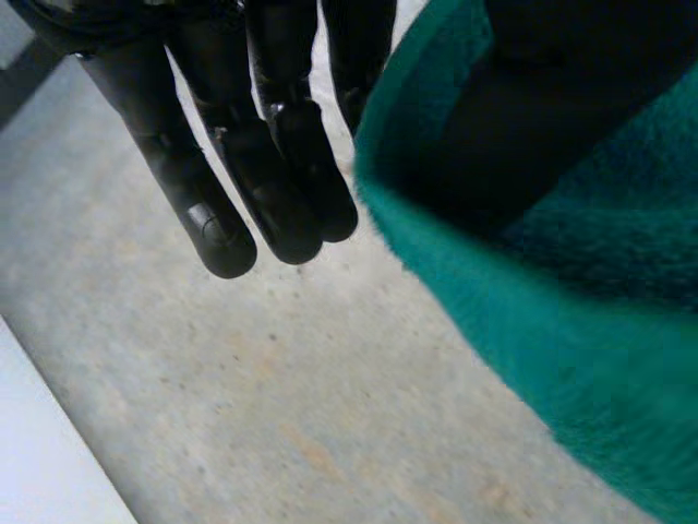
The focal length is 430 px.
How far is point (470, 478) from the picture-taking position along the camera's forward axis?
0.453 m

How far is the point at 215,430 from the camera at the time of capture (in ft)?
1.888

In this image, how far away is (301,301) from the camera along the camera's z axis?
0.602 meters

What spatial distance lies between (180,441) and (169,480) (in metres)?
0.050

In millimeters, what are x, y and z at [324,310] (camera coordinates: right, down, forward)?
(-35, 61, 585)

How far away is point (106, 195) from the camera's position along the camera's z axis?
32.48 inches

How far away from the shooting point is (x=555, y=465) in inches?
16.97

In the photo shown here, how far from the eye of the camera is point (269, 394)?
0.567 meters

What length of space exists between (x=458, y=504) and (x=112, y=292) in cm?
63.0

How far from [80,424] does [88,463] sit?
76mm

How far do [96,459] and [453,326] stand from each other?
54.6 cm

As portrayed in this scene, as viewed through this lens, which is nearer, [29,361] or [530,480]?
[530,480]

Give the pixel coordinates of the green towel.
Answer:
(568, 328)

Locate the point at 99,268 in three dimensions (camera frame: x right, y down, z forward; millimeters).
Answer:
(-450, 4, 765)

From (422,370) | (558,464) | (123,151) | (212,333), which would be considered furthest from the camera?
(123,151)

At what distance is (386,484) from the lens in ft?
1.572

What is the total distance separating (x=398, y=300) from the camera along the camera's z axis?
553 millimetres

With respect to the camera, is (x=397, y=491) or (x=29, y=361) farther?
(x=29, y=361)
